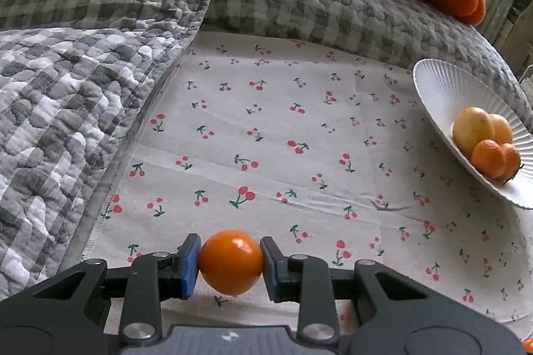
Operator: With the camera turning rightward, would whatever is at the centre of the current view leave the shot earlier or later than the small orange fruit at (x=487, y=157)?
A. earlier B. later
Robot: A
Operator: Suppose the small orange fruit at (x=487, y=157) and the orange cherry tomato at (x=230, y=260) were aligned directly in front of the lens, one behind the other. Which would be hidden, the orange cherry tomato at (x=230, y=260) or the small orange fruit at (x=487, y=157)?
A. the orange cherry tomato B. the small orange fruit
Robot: B
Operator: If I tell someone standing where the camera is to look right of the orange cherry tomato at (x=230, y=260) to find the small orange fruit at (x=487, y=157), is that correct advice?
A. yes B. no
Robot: A
